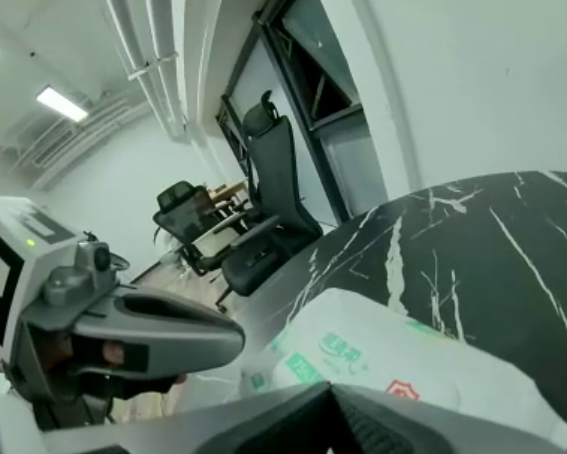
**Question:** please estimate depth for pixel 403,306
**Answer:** 18.3 centimeters

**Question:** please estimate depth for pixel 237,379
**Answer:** 19.9 centimeters

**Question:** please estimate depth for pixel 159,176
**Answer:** 401.9 centimeters

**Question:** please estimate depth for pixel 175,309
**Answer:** 16.6 centimeters

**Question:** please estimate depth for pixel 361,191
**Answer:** 152.0 centimeters

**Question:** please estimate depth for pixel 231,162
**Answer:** 403.4 centimeters

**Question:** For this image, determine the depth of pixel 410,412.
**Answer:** 5.5 centimeters

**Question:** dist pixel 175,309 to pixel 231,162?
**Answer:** 412.6 centimeters

